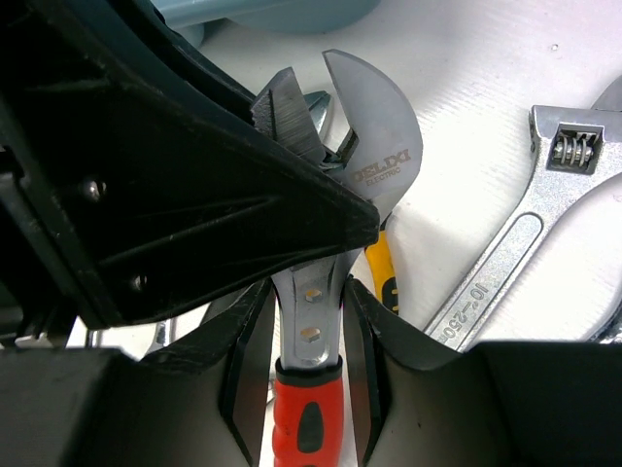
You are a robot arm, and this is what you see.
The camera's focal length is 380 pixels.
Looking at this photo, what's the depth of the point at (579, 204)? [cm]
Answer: Maybe 19.1 centimeters.
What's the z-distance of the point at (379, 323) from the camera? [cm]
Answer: I'd say 9.4 centimeters.
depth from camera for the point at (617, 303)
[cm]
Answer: It's about 18.4 centimeters away.
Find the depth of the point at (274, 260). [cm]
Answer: 10.8 centimeters or so.
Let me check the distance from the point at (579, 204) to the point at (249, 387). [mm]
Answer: Roughly 190 millimeters.
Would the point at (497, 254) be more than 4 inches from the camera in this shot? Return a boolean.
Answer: True
